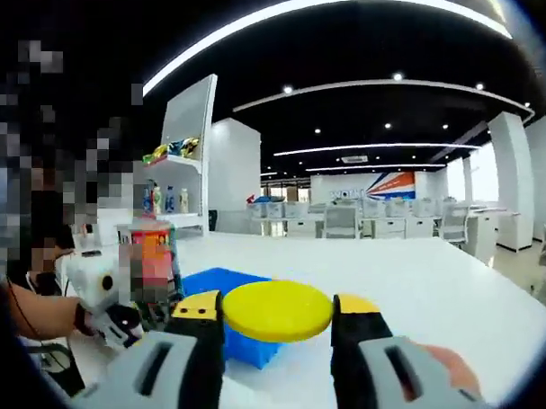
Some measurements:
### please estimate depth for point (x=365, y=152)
approximately 509.0 centimeters

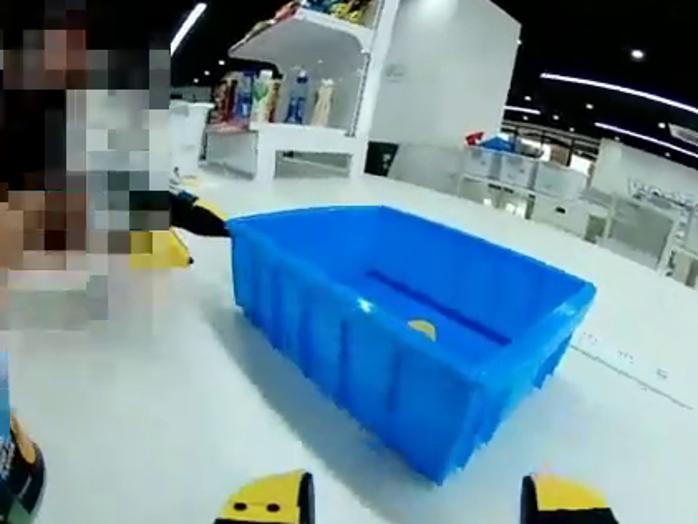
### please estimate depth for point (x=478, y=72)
approximately 269.5 centimeters

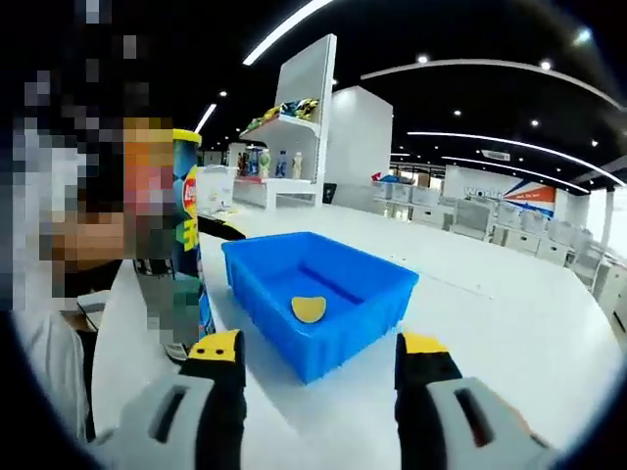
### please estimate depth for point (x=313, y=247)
approximately 36.9 centimeters

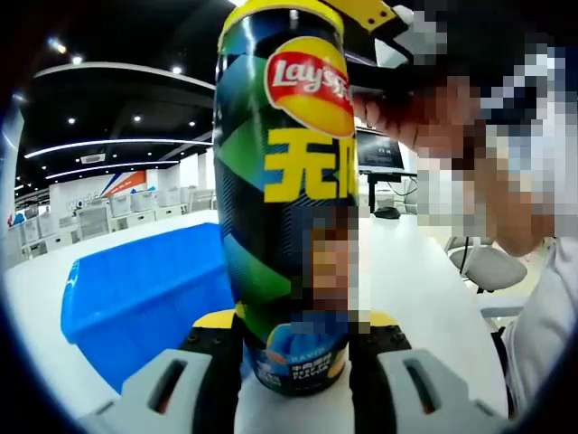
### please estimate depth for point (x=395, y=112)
approximately 13.2 centimeters

